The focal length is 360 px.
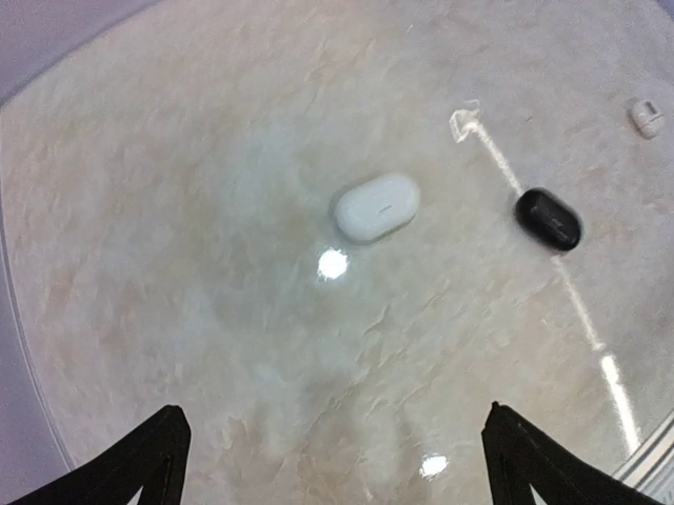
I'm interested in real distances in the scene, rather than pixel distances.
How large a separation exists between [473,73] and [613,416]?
14.33 inches

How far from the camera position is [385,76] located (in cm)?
30.9

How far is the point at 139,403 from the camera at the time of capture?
0.245 m

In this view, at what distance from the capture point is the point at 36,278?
0.266 m

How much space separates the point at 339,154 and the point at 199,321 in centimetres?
17.6

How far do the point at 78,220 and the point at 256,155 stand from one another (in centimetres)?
18.3

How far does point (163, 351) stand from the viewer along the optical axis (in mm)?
255

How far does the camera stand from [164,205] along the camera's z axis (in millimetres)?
281

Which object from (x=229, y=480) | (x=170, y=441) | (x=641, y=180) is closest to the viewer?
(x=170, y=441)

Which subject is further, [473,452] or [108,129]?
[108,129]

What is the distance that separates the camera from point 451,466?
23.7cm

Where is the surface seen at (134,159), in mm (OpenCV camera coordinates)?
(-185, -81, 290)

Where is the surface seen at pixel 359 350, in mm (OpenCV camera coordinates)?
(19, 77, 258)

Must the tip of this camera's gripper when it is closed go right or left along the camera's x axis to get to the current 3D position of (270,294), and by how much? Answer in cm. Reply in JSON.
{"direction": "left", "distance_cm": 4.8}

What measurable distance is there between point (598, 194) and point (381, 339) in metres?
0.259

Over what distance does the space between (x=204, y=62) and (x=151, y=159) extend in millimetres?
115

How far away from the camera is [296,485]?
0.234 m

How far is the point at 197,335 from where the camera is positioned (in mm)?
259

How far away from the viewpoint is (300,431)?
0.244 meters

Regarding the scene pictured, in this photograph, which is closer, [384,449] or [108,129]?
[384,449]

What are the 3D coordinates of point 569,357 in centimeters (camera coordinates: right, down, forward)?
(20.4, 9.5, 25.5)

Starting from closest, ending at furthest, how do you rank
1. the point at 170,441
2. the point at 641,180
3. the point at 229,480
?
1. the point at 170,441
2. the point at 229,480
3. the point at 641,180

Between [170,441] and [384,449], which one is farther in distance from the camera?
[384,449]

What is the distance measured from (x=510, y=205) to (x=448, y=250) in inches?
2.89

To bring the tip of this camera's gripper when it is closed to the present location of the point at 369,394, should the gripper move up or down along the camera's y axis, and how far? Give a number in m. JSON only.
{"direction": "down", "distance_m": 0.056}

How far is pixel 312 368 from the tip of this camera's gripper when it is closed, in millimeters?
167

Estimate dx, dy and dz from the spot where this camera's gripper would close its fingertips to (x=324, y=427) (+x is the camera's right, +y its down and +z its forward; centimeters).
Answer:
(-0.7, 8.2, 15.2)
